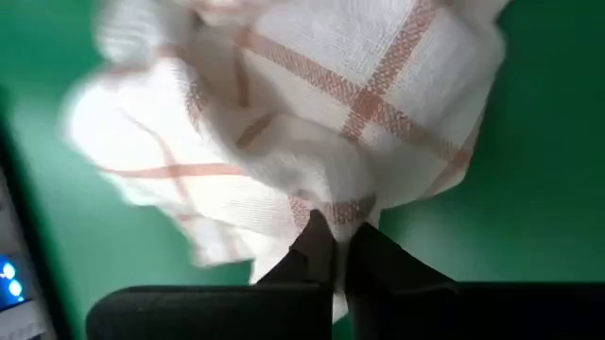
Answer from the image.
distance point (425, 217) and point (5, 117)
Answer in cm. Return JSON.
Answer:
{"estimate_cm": 49.4}
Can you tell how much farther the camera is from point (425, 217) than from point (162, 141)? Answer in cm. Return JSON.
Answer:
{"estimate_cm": 2.5}
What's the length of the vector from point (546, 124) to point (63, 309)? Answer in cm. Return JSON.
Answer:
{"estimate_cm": 49.6}
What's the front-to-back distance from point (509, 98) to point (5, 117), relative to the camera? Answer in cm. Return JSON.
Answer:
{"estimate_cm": 22.6}
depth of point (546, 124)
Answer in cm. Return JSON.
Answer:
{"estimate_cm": 14.5}
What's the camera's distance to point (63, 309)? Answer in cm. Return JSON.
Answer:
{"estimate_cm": 36.2}
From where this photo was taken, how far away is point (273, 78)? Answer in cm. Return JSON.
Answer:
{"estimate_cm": 15.0}
